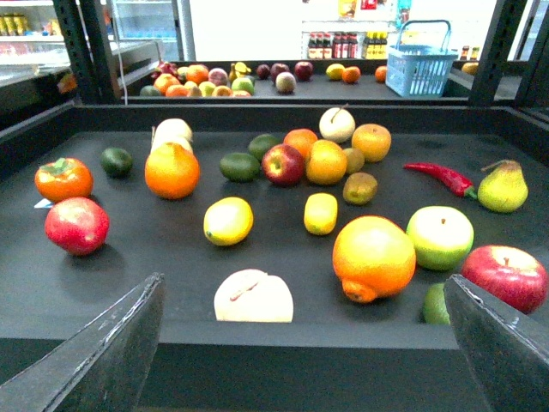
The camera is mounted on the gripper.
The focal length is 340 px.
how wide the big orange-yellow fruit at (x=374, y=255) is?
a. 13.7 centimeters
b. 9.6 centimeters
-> b
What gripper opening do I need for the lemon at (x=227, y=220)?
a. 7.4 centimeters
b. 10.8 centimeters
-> a
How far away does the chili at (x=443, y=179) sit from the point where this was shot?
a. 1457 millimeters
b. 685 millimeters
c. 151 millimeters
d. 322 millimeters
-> b
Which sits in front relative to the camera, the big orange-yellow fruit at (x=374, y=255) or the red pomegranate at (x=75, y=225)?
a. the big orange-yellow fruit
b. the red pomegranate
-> a
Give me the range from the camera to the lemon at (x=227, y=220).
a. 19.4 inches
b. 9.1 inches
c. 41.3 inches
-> a
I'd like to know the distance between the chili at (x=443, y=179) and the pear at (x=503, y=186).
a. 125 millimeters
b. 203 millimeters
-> a
